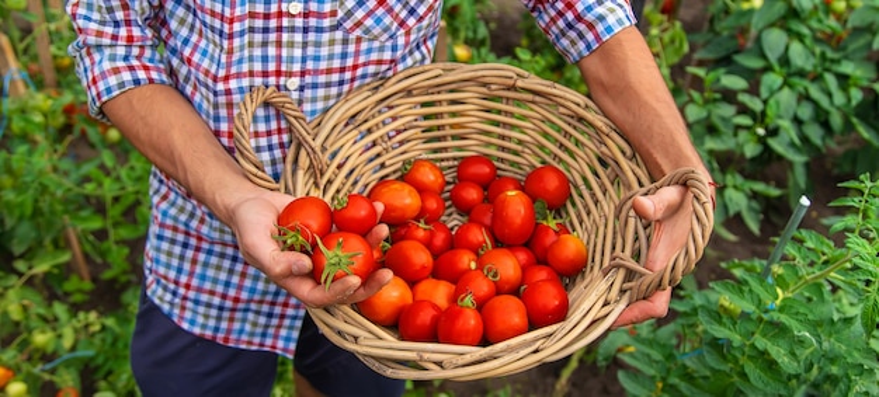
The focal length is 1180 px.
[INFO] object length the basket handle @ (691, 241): 14 cm.
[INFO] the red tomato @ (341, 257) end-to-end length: 6 cm.
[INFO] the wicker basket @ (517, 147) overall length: 53 cm.
